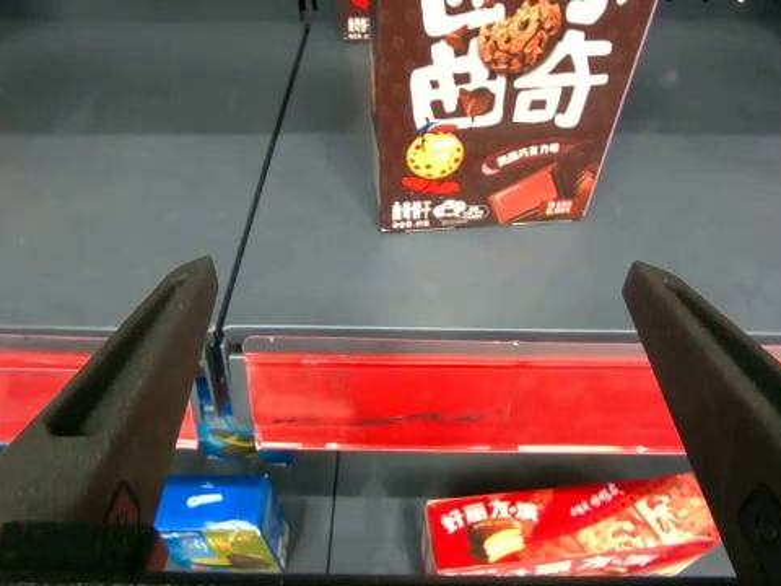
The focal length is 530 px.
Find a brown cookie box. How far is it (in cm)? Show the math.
Location: (503, 72)
Endpoints: (375, 115), (617, 115)
Size in the image = 617 − 375 = 242 px
Real size ≈ 9.2 cm
Distance from the camera = focal length × real size / size in the image = 530 × 9.2 / 242 = 20.1 cm
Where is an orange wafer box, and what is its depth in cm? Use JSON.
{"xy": [614, 528], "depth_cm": 44.6}
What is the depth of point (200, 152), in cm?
27.8
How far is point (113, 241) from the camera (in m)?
0.235
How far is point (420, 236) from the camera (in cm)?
23.3
